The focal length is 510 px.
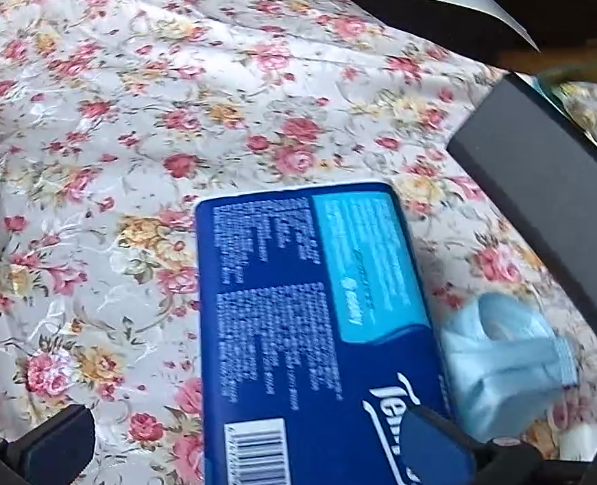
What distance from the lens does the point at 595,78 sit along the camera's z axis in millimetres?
421

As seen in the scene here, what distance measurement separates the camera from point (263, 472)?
0.152 m

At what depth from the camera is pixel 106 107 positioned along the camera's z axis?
1.171ft

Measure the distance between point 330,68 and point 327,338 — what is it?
24.2 cm

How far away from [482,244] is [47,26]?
428 mm

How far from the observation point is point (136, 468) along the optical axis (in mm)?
202

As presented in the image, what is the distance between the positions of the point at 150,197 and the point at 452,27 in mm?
539

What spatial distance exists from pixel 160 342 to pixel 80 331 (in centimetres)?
4.4

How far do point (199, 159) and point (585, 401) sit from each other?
26.3 centimetres

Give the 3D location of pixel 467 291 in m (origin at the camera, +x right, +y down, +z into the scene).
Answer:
(0.090, 0.025, 0.263)

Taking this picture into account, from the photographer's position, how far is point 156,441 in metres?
0.211

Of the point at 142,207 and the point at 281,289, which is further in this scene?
the point at 142,207

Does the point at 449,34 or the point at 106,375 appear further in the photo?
the point at 449,34

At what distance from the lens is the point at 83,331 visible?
24.5 centimetres

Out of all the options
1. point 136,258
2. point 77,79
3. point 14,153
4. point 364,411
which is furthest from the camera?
point 77,79

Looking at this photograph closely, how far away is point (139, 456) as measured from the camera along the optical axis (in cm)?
20.6

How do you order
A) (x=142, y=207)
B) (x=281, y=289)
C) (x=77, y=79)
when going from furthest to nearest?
(x=77, y=79) → (x=142, y=207) → (x=281, y=289)

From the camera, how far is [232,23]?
1.415ft

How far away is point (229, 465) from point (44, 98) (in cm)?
34.4

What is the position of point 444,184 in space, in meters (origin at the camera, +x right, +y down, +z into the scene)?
(0.092, -0.037, 0.313)

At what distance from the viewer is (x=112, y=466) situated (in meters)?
0.201

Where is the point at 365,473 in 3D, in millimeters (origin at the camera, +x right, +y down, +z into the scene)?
(23, 73, 151)
